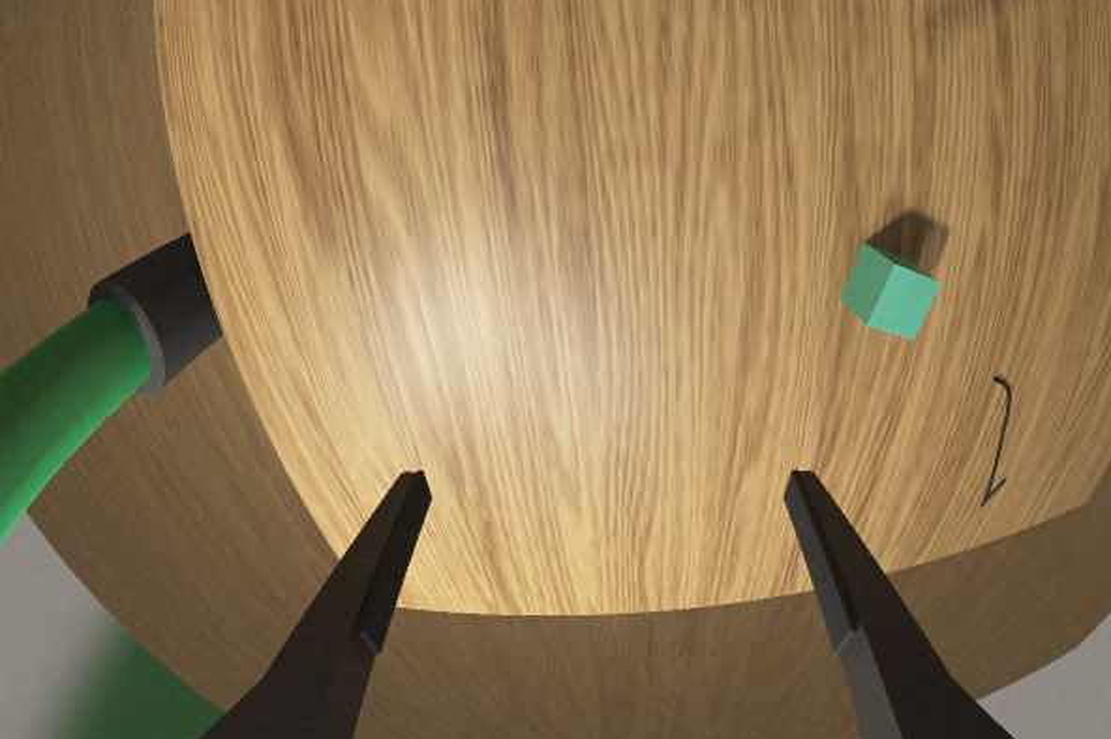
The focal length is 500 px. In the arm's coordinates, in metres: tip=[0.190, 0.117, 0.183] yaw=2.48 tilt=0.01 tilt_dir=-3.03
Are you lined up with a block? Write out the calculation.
Block: pixel (888, 291)
Spot straight below the gripper: (603, 248)
Offset right in the picture ≈ 0.130 m
Offset up in the picture ≈ -0.008 m
Picture right, in the arm's axes = (cos(yaw), sin(yaw)) = (cos(2.48), sin(2.48)) = (-0.789, 0.614)
Picture up, in the arm's axes = (-sin(yaw), cos(yaw)) = (-0.614, -0.789)
Move = offset right * picture right + offset up * picture up = 0.130 * (-0.789, 0.614) + (-0.008) * (-0.614, -0.789) = (-0.098, 0.086) m
Goal = tip + move = (0.190, 0.117) + (-0.098, 0.086) = (0.092, 0.203) m
Distance to move = sqrt((-0.098)^2 + 0.086^2) = 0.130 m
Lined up (within 0.02 m)? 0.130 >= 0.02, so no
